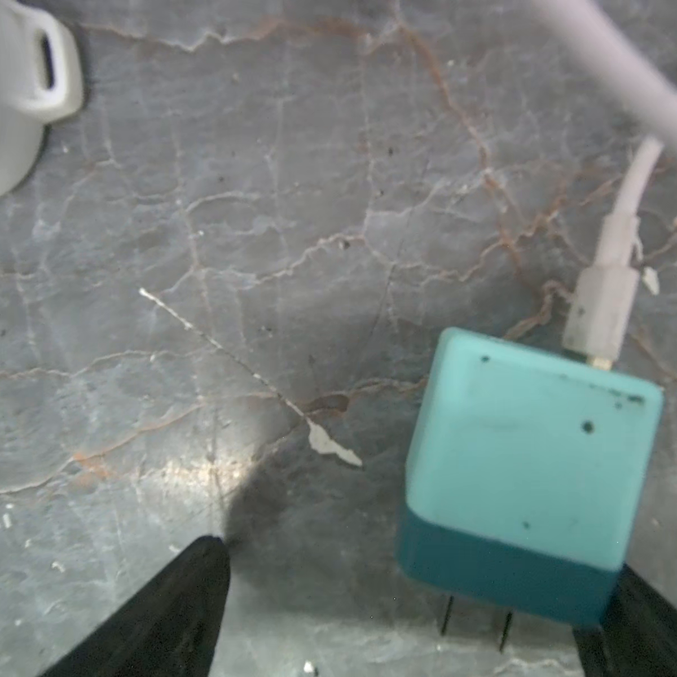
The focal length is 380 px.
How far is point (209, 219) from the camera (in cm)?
9.1
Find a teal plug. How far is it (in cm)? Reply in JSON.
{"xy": [534, 433], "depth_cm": 7.1}
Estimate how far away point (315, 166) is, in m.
0.09
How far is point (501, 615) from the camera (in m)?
0.10
